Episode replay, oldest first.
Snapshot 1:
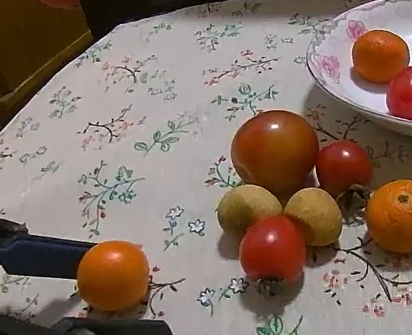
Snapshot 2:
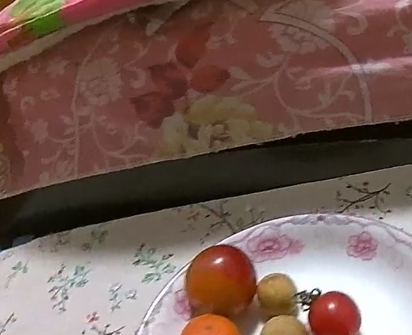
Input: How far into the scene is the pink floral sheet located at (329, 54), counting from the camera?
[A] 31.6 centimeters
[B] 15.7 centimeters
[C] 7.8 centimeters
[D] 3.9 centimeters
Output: [A]
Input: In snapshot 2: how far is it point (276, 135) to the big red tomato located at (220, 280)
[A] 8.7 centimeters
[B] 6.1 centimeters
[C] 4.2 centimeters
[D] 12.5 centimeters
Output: [D]
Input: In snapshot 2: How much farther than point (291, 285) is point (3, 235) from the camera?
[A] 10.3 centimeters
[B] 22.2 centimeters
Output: [B]
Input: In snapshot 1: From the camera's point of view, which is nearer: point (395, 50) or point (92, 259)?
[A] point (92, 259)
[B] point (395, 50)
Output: [A]
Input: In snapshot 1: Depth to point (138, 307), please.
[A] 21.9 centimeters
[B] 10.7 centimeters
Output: [A]
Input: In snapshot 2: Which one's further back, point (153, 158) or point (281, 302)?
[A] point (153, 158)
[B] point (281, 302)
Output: [A]
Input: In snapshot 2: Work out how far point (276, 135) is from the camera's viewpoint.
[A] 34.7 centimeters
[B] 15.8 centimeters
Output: [A]
